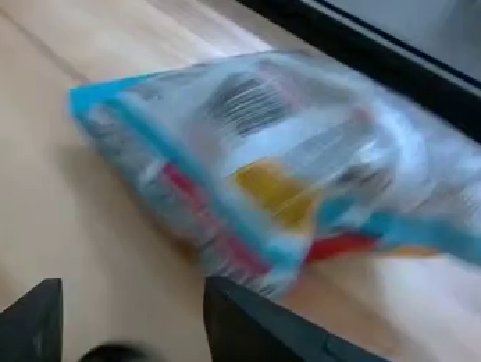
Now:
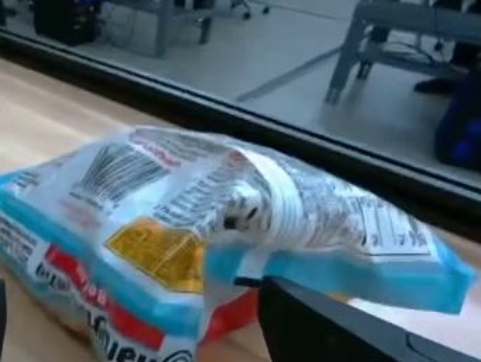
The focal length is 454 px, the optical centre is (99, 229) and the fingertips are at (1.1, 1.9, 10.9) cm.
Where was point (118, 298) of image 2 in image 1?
[233, 229]
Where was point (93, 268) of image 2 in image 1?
[211, 195]
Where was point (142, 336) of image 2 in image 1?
[251, 263]
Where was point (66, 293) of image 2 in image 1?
[180, 210]
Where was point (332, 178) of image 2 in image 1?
[462, 143]
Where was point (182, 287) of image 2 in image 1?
[295, 230]
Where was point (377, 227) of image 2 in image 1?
out of view
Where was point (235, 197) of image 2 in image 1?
[361, 157]
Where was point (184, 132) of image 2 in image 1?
[315, 71]
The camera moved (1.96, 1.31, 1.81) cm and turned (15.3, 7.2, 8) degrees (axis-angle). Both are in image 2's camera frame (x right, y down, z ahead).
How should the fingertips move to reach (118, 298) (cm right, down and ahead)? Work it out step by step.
Match in image 1: (233, 229)
Lens distortion: small
With the camera's turn undone = (233, 229) rotated by (-15.3, -7.2, -8) degrees = (183, 336)
Shift in x = 183 - 118 = 65 px
Pixels from centre = 183 - 99 = 84 px
Depth = (focal length * move right - pixels from centre * move ahead) / shift = (454 * 1.96 - 84 * 1.81) / 65 = (889.84 - 152.04) / 65 = 737.8 / 65 = 11.4 cm
Right of the camera = (x - centre x) * depth / focal length = (118 - 99) * 11.4 / 454 = 0.5 cm
Down from the camera = (y - centre y) * depth / focal length = (298 - 229) * 11.4 / 454 = 1.7 cm
Offset = (right, down, depth) - fingertips = (0.5, 1.7, 11.4) - (1.1, 1.9, 10.9) = (-0.6, -0.2, 0.5) cm
Between the fingers? yes
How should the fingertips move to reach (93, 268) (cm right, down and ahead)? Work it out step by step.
Match in image 1: (211, 195)
Lens distortion: small
With the camera's turn undone = (211, 195) rotated by (-15.3, -7.2, -8) degrees = (156, 305)
Shift in x = 156 - 93 = 63 px
Pixels from centre = 156 - 99 = 57 px
Depth = (focal length * move right - pixels from centre * move ahead) / shift = (454 * 1.96 - 57 * 1.81) / 63 = (889.84 - 103.17) / 63 = 786.67 / 63 = 12.5 cm
Right of the camera = (x - centre x) * depth / focal length = (93 - 99) * 12.5 / 454 = -0.2 cm
Down from the camera = (y - centre y) * depth / focal length = (268 - 229) * 12.5 / 454 = 1.1 cm
Offset = (right, down, depth) - fingertips = (-0.2, 1.1, 12.5) - (1.1, 1.9, 10.9) = (-1.3, -0.8, 1.6) cm
Between the fingers? no
